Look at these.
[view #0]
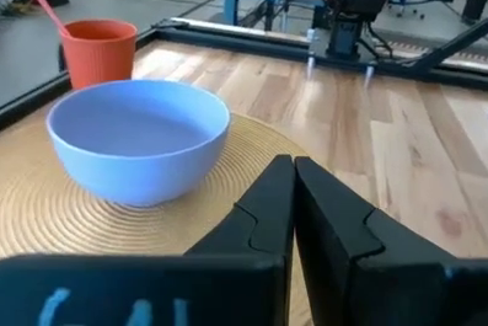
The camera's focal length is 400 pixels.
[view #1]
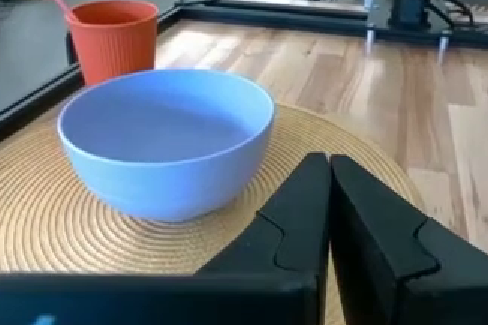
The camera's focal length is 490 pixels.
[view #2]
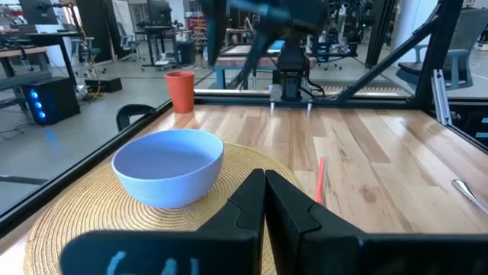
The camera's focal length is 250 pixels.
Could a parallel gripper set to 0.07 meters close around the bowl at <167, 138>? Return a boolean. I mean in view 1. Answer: false
